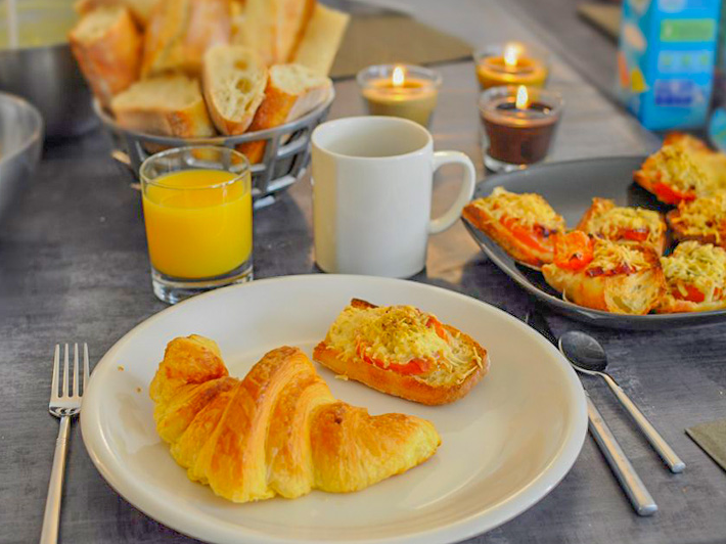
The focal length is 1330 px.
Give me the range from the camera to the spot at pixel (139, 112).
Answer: Somewhere near 99.4 centimeters.
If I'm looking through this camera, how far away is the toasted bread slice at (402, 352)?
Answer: I'd say 77.7 centimeters.
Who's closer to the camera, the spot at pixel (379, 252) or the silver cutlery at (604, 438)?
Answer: The silver cutlery at (604, 438), I think.
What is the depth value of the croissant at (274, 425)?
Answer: The camera is 70.4 centimeters from the croissant at (274, 425).
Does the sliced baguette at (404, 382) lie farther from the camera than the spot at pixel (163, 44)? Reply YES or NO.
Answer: NO.
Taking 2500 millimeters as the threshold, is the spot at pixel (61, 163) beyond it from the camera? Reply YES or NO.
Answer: NO.
